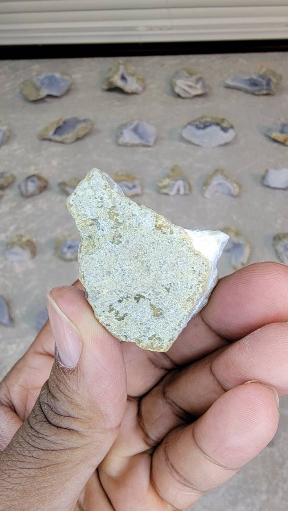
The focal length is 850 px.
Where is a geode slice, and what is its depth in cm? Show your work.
Location: (140, 264)
Edges: (81, 182), (185, 325)
Size in pixels = √((185 - 81)² + (325 - 182)²) = 177 px
Actual size ≈ 4.2 cm
Depth = focal length × actual size / size in pixels = 850 × 4.2 / 177 = 20.2 cm
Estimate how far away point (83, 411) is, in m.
0.199
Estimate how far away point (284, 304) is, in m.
0.218
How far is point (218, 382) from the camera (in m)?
0.218
